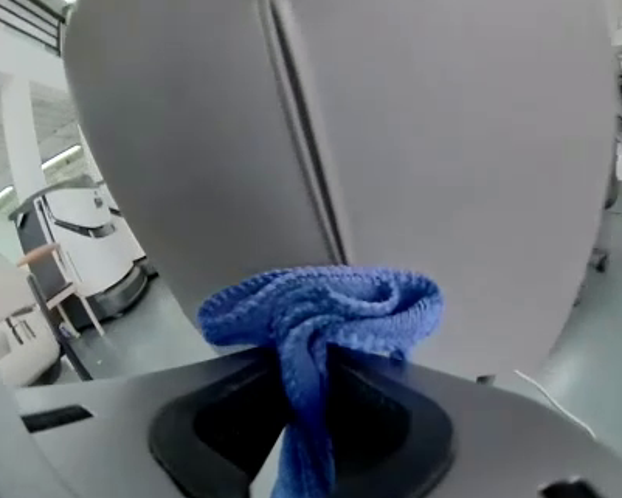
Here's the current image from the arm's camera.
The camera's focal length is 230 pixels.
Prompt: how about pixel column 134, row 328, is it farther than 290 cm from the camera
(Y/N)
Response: N

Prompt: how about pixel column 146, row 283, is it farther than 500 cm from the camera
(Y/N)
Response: N

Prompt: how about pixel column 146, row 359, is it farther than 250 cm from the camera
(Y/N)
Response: N

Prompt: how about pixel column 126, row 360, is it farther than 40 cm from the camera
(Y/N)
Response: Y

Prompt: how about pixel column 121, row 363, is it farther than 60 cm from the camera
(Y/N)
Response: Y

